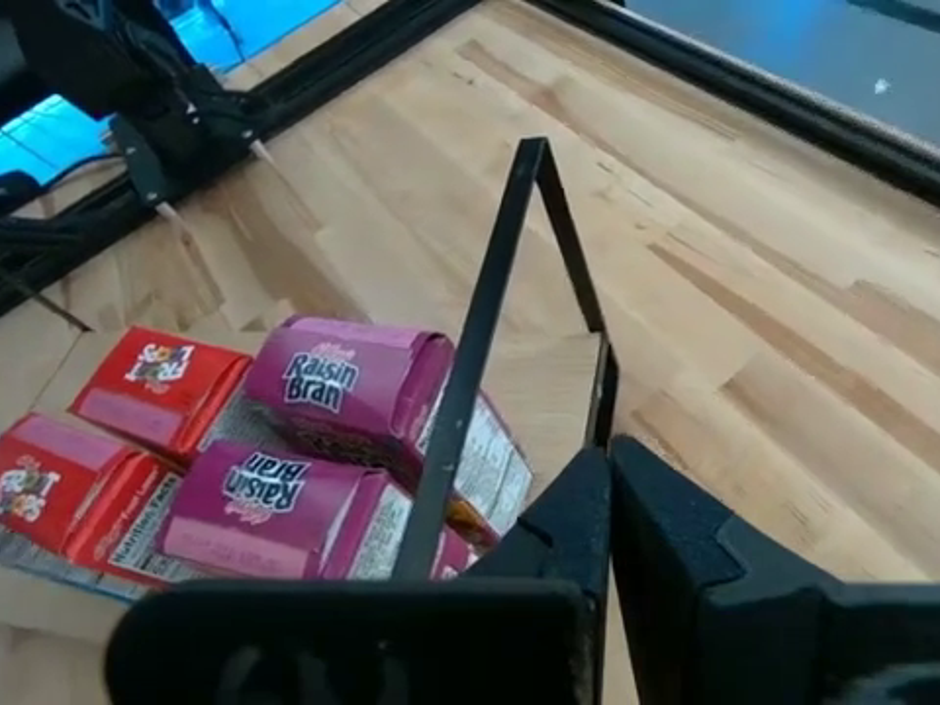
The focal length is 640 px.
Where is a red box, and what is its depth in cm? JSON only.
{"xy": [161, 394], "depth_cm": 24.1}
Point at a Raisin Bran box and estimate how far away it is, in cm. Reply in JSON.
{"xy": [282, 516], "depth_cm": 19.3}
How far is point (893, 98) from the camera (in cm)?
165.9
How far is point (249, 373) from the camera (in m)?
0.232
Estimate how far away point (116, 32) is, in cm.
52.0
